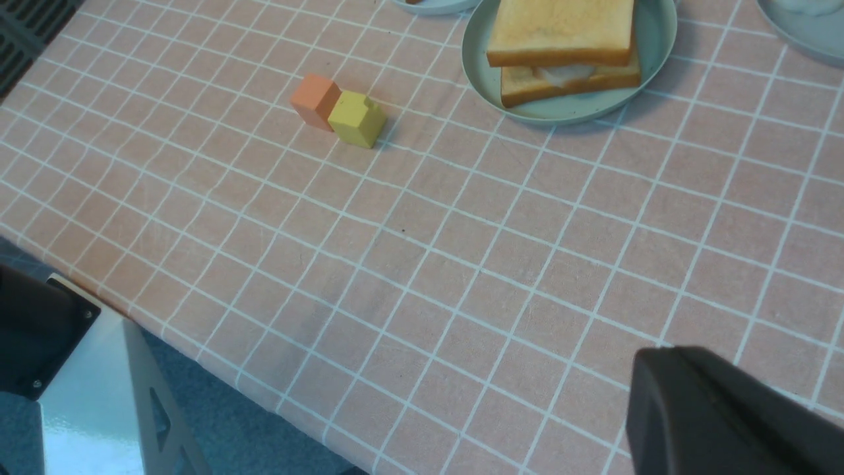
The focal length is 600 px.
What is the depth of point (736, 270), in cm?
42.5
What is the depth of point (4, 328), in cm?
47.7
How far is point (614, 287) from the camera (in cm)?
44.4
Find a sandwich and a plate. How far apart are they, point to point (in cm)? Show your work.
Sandwich: pixel (561, 47), depth ≈ 49.2 cm
Plate: pixel (570, 109), depth ≈ 51.7 cm
Difference across the image ≈ 4.7 cm
Depth difference = 51.7 - 49.2 = 2.5 cm
Straight-line distance = √(difference across the image² + depth difference²) = √(4.7² + 2.5²) = 5.3 cm
